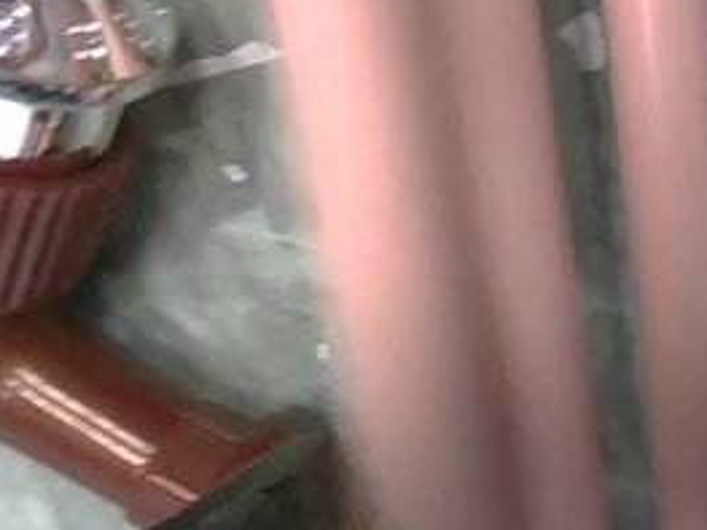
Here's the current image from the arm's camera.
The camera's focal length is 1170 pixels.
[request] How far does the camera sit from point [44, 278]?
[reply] Somewhere near 15.7 centimeters.
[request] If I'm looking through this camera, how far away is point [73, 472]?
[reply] 17.2 centimeters, roughly.
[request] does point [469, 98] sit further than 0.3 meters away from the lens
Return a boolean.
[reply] False
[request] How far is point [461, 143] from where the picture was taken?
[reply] Looks like 12.9 centimeters.
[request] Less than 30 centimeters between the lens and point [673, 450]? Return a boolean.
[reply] True
